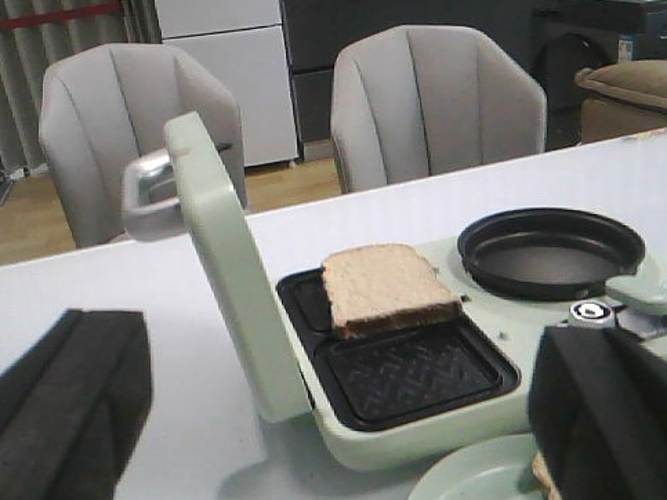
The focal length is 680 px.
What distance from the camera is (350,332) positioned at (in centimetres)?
54.1

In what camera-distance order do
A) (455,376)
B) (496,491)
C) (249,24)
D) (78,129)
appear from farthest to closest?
(249,24) > (78,129) > (455,376) > (496,491)

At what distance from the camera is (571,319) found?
51.6 cm

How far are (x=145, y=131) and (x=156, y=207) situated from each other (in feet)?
4.556

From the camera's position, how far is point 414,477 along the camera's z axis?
48.7 centimetres

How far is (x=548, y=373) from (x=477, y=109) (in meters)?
1.435

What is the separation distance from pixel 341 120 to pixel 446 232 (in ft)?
1.915

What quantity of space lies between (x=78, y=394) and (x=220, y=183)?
0.999ft

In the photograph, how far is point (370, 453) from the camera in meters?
0.450

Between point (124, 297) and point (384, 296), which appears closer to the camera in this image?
point (384, 296)

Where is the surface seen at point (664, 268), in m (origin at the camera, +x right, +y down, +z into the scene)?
(0.294, 0.016, 0.604)

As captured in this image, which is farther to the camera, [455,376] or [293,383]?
[455,376]

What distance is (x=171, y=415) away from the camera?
1.916 ft

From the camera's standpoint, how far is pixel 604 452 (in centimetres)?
8.2

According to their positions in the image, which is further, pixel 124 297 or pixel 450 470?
pixel 124 297

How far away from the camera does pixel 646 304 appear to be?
486 mm

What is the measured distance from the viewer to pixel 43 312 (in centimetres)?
77.9

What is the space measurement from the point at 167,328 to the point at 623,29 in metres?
1.820

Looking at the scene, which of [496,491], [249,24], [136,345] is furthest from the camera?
[249,24]

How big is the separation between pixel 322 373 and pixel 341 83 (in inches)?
39.24

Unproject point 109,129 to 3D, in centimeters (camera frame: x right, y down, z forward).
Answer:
(-55.1, -29.8, 166.5)

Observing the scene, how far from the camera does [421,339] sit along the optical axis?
0.540m

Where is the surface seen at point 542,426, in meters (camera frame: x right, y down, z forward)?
(0.031, 0.026, 0.103)
